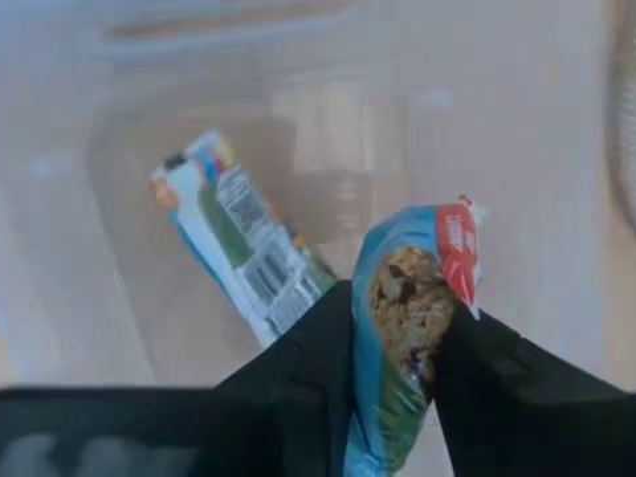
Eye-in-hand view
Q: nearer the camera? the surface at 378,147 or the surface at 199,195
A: the surface at 199,195
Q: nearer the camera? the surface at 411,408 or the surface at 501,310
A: the surface at 411,408
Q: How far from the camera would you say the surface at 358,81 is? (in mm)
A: about 154 mm
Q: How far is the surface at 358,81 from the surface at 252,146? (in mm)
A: about 45 mm
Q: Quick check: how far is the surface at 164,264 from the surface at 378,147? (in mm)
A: about 88 mm
